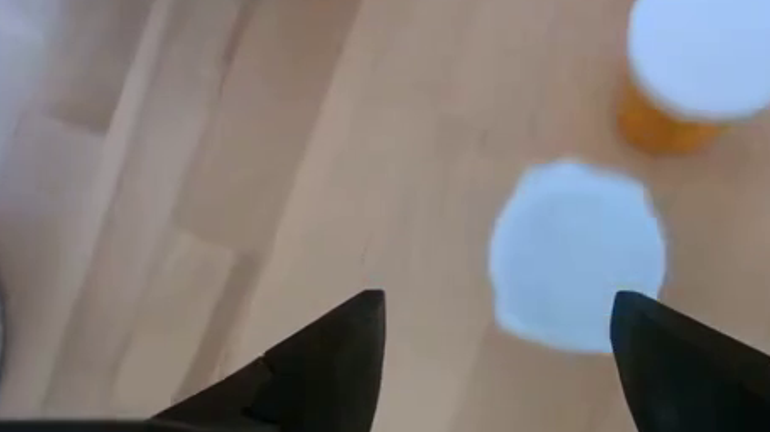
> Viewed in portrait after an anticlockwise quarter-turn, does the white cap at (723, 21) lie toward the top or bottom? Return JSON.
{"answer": "top"}
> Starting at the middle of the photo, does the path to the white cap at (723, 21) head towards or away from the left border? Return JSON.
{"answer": "away from"}
